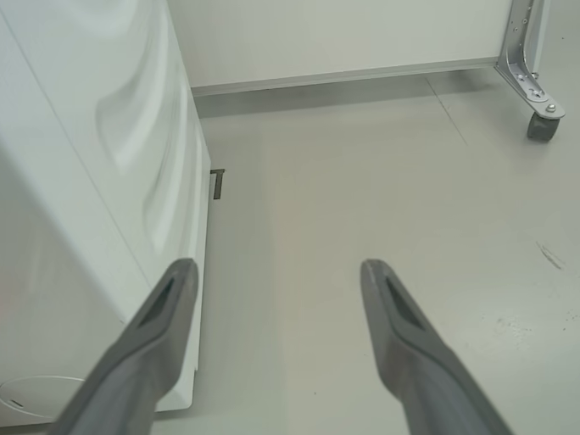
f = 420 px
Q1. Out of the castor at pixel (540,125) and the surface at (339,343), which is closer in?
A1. The surface at (339,343), by the look of it.

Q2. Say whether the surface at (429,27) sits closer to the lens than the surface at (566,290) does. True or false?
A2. False

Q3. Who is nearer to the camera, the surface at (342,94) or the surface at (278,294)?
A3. The surface at (278,294), by the look of it.

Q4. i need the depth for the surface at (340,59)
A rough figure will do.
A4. 0.81 metres, roughly.

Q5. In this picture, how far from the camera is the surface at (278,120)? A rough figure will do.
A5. It's 0.88 metres away.

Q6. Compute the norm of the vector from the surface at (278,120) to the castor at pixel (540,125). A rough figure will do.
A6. My estimate is 0.48 metres.

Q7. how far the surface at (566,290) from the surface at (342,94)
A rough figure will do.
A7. Around 0.59 metres.

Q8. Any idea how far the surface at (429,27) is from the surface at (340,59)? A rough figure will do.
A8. The distance is about 0.17 metres.

